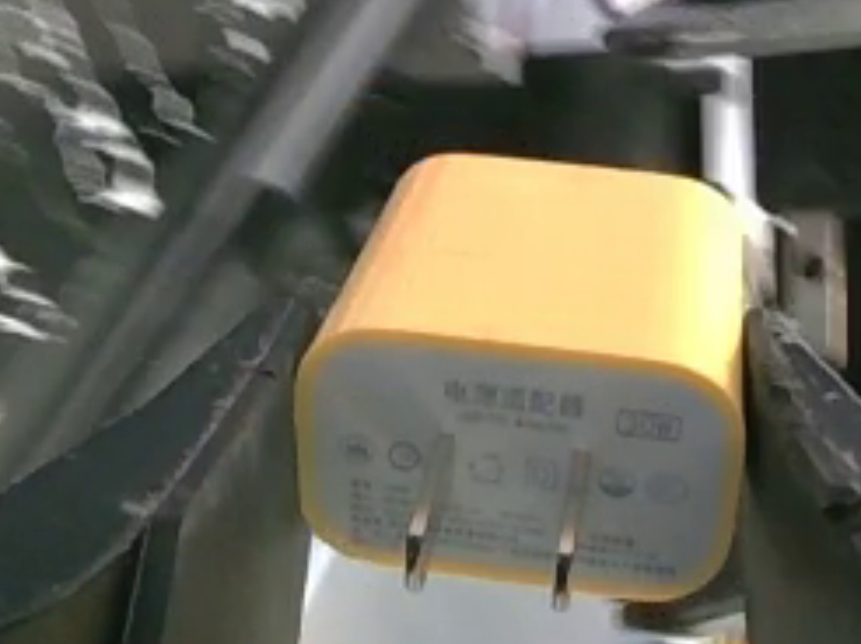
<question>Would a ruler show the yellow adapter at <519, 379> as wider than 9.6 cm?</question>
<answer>no</answer>
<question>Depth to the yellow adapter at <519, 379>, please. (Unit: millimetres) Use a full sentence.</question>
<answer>Along the camera's viewing axis, the yellow adapter at <519, 379> is 125 mm out.</answer>
